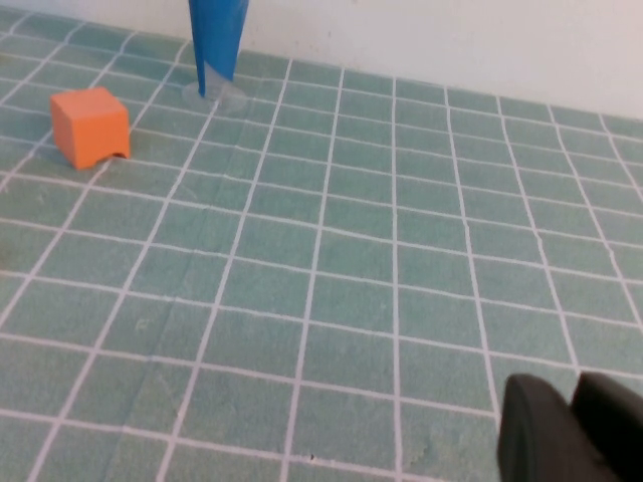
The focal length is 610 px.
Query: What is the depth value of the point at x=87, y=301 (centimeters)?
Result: The camera is 26.8 centimeters from the point at x=87, y=301.
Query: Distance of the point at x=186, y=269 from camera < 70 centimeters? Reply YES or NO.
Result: YES
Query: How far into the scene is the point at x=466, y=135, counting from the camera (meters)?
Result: Around 0.430 meters.
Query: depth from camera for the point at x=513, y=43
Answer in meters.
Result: 0.457 meters.
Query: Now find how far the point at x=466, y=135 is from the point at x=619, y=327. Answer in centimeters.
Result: My estimate is 17.8 centimeters.
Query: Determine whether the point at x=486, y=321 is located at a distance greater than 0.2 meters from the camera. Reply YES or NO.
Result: YES
